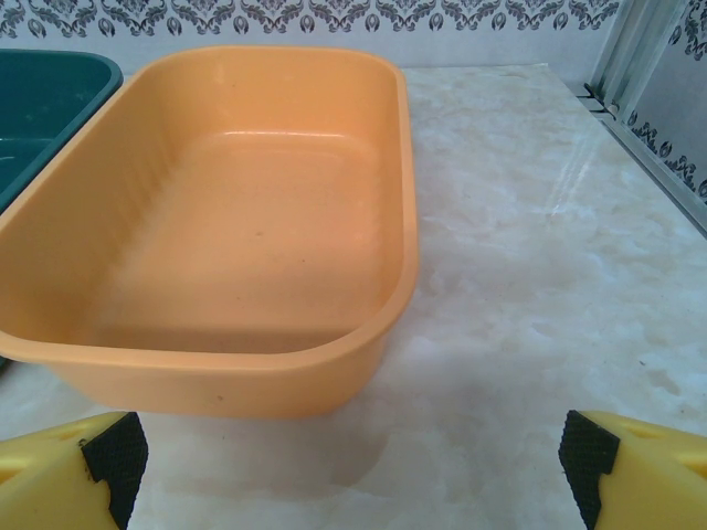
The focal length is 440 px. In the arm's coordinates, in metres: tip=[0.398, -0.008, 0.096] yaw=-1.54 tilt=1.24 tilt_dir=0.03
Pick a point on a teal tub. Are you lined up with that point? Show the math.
Teal tub: at (44, 109)
Spot straight below the gripper: below the picture
Error right in the picture ~ -0.215 m
Error up in the picture ~ 0.251 m
Picture right, in the arm's axes = (cos(yaw), sin(yaw)) = (cos(-1.54), sin(-1.54)) = (0.031, -1.000)
Picture up, in the arm's axes = (-sin(yaw), cos(yaw)) = (1.000, 0.031)
Move = error right * picture right + error up * picture up = -0.215 * (0.031, -1.000) + 0.251 * (1.000, 0.031) = (0.244, 0.223) m
Goal = tip + move = (0.398, -0.008) + (0.244, 0.223) = (0.642, 0.215) m
Length of the move = sqrt(0.244**2 + 0.223**2) = 0.331 m
Lined up (within 0.02 m)? 0.331 >= 0.02, so no
